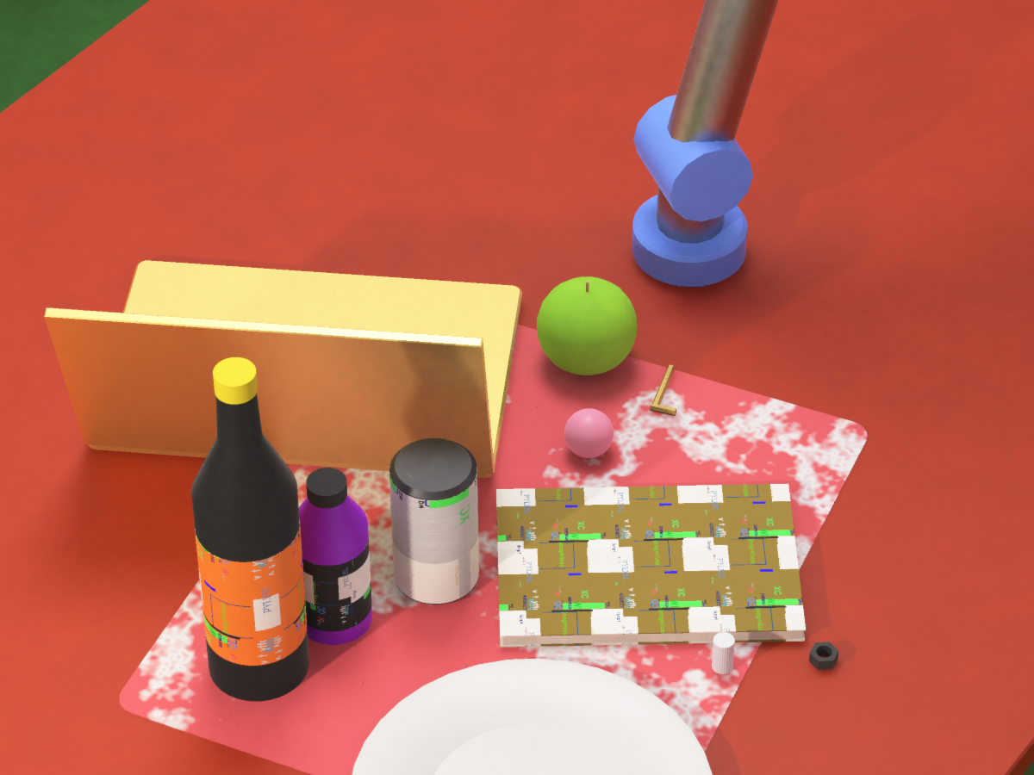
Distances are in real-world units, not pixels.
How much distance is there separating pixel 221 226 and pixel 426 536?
19.70 inches

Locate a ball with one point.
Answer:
(588, 433)

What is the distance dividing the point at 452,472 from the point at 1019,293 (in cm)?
59.7

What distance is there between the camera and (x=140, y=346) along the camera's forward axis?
2.515 m

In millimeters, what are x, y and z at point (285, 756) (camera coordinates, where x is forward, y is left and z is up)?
(2436, 170, -272)

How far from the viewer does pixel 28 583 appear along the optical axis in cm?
256.6

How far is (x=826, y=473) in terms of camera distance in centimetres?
265.1

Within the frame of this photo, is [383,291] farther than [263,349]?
Yes

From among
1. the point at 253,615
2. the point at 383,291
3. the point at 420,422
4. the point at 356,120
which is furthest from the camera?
the point at 356,120

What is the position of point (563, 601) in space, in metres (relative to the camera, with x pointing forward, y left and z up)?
(2.532, -0.035, -0.164)

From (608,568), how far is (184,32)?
0.803 m

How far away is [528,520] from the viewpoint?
259.5cm

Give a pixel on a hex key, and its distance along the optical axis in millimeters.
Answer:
[661, 393], 2711 millimeters

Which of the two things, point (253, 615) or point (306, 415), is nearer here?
point (253, 615)

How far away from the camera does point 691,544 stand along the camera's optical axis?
2.575 metres

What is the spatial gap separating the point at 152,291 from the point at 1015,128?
0.791 m

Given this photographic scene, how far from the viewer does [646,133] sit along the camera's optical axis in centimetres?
277.4

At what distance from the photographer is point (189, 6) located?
311.3 cm

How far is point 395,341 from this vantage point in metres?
2.468
